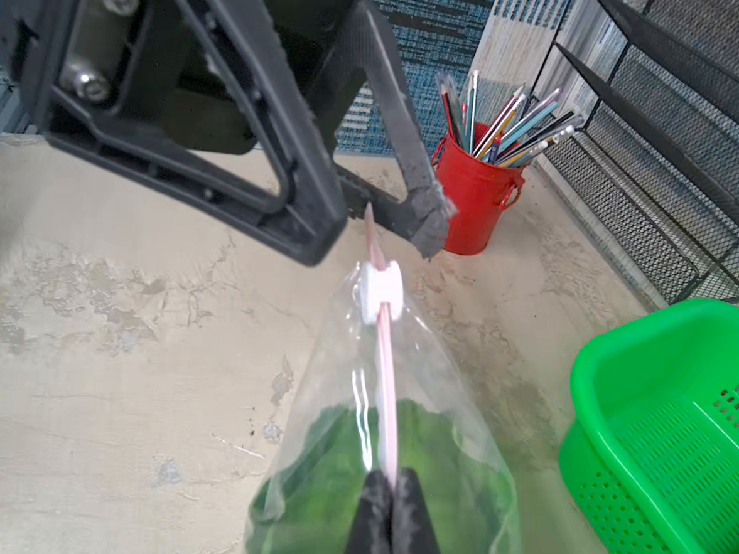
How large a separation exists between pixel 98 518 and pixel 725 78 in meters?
0.684

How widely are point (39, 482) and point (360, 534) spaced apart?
0.938 feet

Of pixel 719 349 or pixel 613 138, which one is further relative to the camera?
pixel 613 138

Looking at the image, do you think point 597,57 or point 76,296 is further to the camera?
point 597,57

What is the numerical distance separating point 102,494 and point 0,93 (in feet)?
1.602

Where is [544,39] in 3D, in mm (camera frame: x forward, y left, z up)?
(630, -271, 342)

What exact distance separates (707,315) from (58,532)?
0.505 m

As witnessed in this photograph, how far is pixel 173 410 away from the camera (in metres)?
0.314

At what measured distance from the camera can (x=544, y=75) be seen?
66.1 cm

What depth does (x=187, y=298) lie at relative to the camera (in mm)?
380

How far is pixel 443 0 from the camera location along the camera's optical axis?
0.562 meters

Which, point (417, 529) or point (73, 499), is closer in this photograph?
point (417, 529)

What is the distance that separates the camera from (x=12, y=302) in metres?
0.343

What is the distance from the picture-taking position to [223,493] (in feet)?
0.937

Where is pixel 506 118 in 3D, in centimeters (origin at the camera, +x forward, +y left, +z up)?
(47.6, -15.9, 17.1)

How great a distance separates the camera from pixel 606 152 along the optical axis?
594mm

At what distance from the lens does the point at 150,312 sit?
1.192 feet
